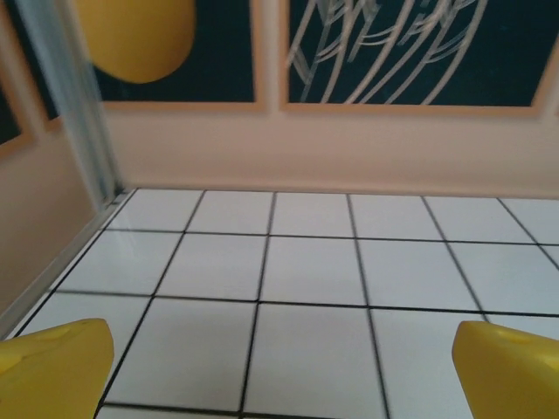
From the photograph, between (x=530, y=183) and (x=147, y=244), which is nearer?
(x=147, y=244)

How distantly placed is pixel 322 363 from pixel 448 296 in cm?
14.0

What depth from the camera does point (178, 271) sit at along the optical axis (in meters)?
0.352

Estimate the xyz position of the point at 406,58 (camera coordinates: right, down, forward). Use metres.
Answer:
(0.155, -0.185, 0.412)

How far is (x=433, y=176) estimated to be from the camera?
49.0cm

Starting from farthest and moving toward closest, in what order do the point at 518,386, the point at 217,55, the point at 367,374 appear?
the point at 217,55 > the point at 367,374 > the point at 518,386

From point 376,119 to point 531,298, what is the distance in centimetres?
26.6

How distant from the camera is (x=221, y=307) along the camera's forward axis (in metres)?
0.311

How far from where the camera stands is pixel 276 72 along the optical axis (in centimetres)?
43.4

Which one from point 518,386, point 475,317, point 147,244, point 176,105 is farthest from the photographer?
point 176,105

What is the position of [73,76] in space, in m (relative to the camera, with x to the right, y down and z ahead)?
(-0.261, -0.173, 0.437)

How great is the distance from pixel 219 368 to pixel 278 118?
0.322 m

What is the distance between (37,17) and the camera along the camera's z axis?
39.3 cm

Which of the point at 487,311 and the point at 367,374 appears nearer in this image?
the point at 367,374

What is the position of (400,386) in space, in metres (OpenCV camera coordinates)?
(0.089, 0.126, 0.248)

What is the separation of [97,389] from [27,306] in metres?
0.297

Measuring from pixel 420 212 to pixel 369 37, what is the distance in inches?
8.65

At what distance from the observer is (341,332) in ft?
0.944

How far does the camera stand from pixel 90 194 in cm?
50.1

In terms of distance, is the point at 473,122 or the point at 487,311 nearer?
the point at 487,311

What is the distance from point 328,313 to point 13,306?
291 mm

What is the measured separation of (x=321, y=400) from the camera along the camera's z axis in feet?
0.790

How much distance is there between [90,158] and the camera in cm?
48.8
